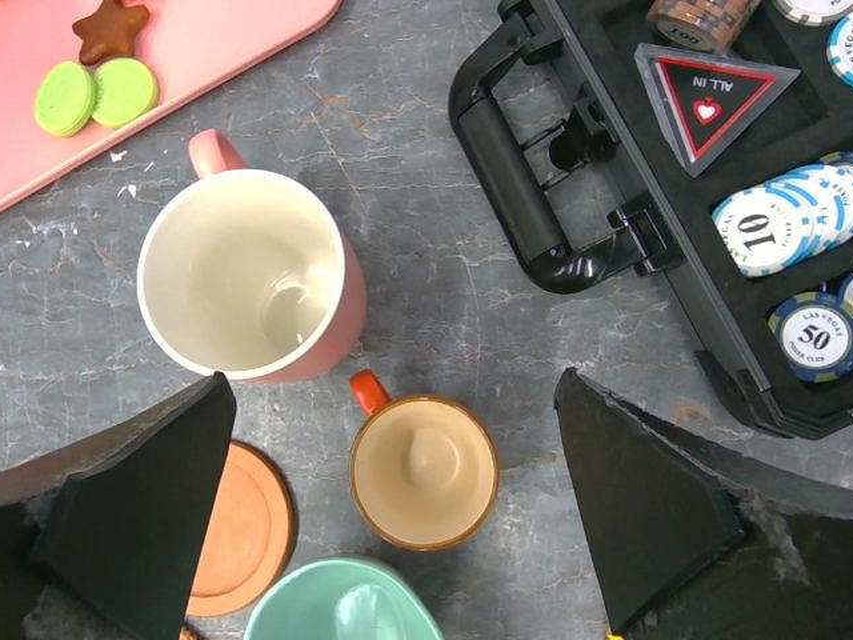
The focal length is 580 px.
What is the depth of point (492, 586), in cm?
28.7
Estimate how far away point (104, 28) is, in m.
0.346
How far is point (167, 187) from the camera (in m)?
0.340
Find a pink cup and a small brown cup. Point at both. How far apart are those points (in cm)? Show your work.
Pink cup: pixel (251, 290), depth ≈ 30.1 cm
Small brown cup: pixel (424, 470), depth ≈ 29.3 cm
Difference in the image plane ≈ 12.9 cm
Depth difference = 30.1 - 29.3 = 0.8 cm
Straight-line distance = sqrt(difference in the image plane^2 + depth difference^2) = sqrt(12.9^2 + 0.8^2) = 12.9 cm
